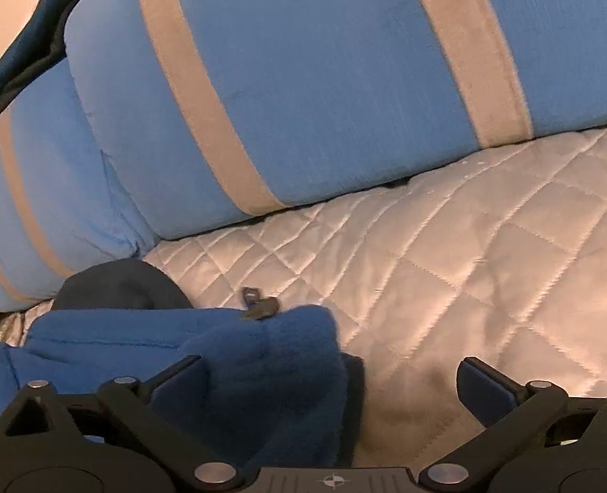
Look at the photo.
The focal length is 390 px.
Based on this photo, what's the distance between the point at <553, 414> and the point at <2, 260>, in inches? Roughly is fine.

About 31 in

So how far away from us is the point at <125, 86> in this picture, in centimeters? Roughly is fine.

About 35 cm

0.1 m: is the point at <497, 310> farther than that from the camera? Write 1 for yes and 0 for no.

1

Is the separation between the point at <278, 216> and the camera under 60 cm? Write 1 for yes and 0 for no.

1

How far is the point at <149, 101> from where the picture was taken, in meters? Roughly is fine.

About 0.35 m

